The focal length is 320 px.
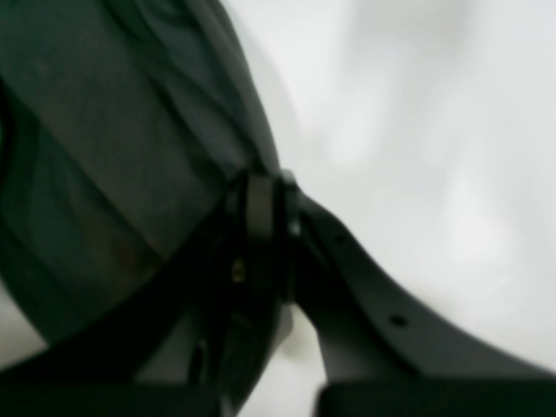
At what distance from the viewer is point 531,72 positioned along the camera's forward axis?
148 mm

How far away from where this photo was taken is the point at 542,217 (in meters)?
0.155

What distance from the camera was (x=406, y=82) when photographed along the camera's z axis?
0.150 meters

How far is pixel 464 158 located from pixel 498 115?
25 millimetres

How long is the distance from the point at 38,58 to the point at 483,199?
0.215 meters

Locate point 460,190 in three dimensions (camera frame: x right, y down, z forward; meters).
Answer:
(0.089, -0.009, 0.156)

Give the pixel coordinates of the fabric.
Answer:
(102,115)

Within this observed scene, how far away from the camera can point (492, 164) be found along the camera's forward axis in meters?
0.154

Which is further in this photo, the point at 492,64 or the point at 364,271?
the point at 492,64

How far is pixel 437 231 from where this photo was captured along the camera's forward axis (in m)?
0.160

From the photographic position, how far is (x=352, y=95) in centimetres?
15.3

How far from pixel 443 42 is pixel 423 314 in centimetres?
14.0

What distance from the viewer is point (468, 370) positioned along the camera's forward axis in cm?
4.9

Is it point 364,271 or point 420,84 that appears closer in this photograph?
point 364,271

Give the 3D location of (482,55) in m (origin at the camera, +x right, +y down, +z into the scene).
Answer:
(0.095, -0.071, 0.148)

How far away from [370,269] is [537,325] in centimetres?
14.9

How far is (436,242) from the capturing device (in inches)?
6.36
